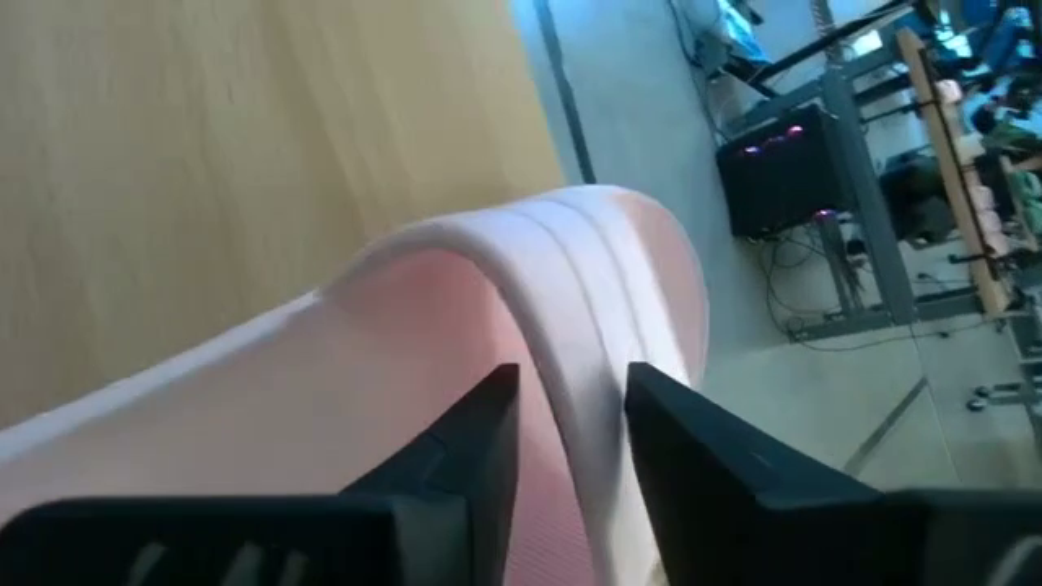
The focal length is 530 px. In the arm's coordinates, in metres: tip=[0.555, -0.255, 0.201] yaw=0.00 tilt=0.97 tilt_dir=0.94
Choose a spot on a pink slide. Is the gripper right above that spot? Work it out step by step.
Pink slide: pixel (547, 284)
Spot straight below the gripper: (584, 383)
Error right in the image ≈ -0.012 m
Error up in the image ≈ 0.018 m
Image right, in the arm's axes = (cos(yaw), sin(yaw)) = (cos(0.00), sin(0.00)) = (1.000, 0.000)
Image up, in the arm's axes = (-sin(yaw), cos(yaw)) = (0.000, 1.000)
Move = error right × image right + error up × image up = -0.012 × (1.000, 0.000) + 0.018 × (0.000, 1.000) = (-0.012, 0.018) m
New position = tip + move = (0.555, -0.255) + (-0.012, 0.018) = (0.543, -0.237) m
Length of the move = √((-0.012)² + 0.018²) = 0.022 m
Lined up (within 0.02 m)? 0.022 ≥ 0.02, so no
